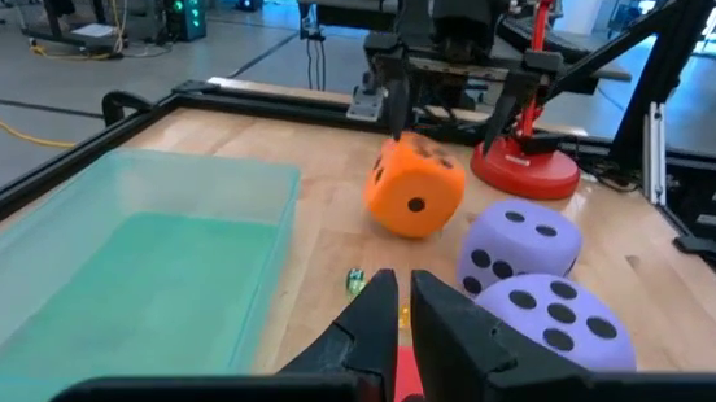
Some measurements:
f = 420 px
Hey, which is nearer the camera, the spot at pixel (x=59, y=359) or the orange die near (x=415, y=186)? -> the spot at pixel (x=59, y=359)
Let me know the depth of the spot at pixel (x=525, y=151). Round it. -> 58 cm
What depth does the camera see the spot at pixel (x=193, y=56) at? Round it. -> 393 cm
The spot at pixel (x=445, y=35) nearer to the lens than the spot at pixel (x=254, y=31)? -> yep
